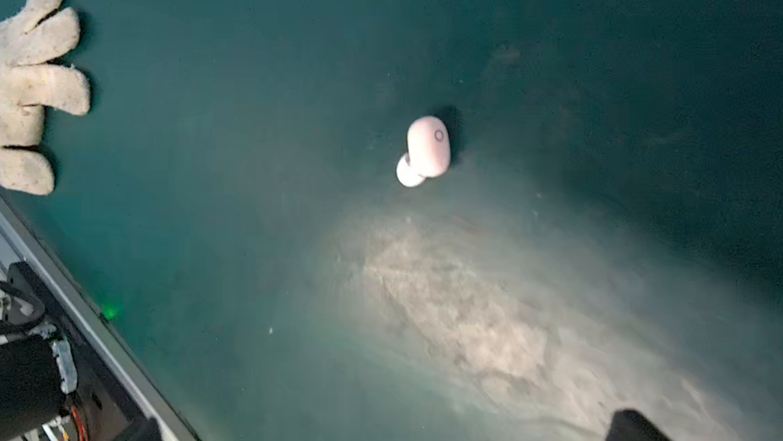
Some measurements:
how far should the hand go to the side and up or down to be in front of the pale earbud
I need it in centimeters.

The planar move that aligns the end effector with the pale earbud is 2.4 cm right and 1.3 cm up.

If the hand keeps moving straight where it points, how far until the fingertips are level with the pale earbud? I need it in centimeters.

Along the gripper's pointing direction, the pale earbud lies ahead of the fingertips by 9.7 cm.

